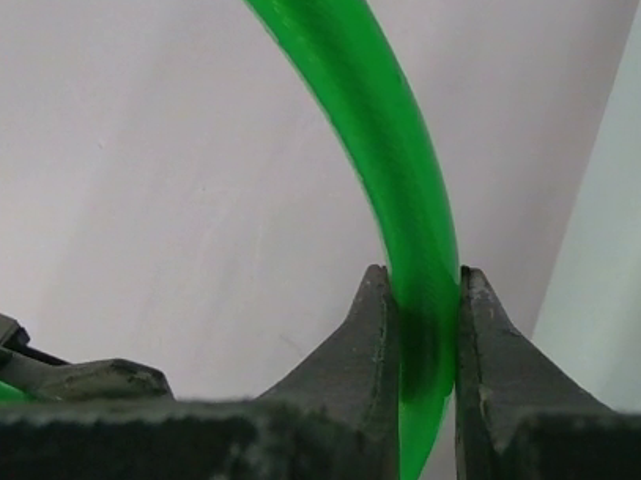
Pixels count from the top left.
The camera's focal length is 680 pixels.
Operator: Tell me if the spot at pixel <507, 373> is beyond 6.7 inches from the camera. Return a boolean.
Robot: false
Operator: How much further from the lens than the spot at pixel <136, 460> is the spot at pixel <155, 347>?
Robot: 24.5 inches
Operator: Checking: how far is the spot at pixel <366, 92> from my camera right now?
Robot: 3.4 inches
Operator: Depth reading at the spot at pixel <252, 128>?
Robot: 26.5 inches
